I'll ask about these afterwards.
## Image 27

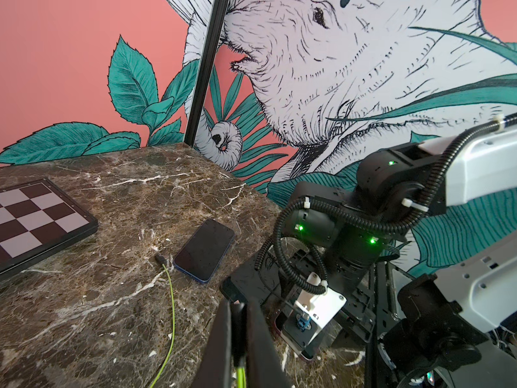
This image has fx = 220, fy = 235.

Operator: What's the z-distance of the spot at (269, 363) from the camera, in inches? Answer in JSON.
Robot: {"value_in": 2.5}
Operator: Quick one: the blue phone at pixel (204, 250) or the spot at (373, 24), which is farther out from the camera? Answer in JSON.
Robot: {"value": "spot at (373, 24)"}
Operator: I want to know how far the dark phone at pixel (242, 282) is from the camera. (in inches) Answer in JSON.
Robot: {"value_in": 15.6}
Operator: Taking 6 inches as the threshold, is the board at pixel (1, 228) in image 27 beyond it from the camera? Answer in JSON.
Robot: {"value": true}
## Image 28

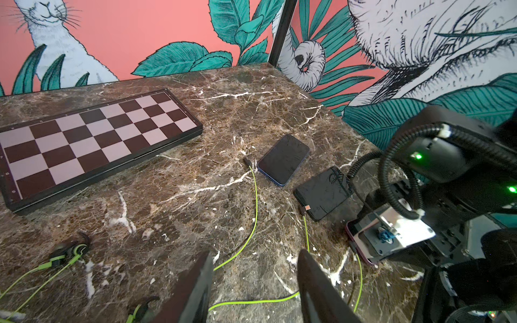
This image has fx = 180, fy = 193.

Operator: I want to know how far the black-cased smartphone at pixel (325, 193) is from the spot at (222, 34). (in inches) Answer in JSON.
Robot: {"value_in": 22.0}
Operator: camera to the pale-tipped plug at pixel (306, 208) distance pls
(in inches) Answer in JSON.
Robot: {"value_in": 13.4}
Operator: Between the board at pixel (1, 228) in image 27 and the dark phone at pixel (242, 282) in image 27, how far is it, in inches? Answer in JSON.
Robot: {"value_in": 14.2}
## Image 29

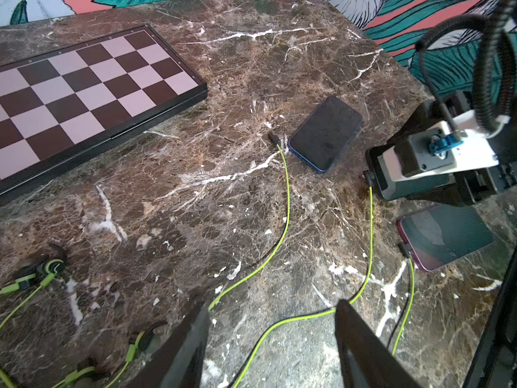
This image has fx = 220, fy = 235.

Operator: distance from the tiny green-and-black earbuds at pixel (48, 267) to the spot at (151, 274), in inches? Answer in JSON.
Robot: {"value_in": 3.3}
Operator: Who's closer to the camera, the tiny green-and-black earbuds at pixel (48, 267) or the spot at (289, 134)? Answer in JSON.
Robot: {"value": "tiny green-and-black earbuds at pixel (48, 267)"}
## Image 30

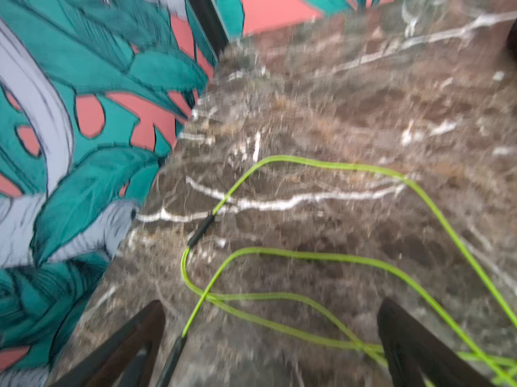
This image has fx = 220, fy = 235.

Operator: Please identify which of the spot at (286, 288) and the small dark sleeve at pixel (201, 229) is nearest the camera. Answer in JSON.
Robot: {"value": "spot at (286, 288)"}
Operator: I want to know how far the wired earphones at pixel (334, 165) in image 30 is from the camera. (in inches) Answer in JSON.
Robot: {"value_in": 8.0}
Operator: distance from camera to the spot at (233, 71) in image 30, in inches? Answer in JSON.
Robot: {"value_in": 13.9}
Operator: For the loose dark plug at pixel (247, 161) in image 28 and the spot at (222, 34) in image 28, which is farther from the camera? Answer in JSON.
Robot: {"value": "spot at (222, 34) in image 28"}
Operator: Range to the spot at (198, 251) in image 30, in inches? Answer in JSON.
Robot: {"value_in": 8.4}
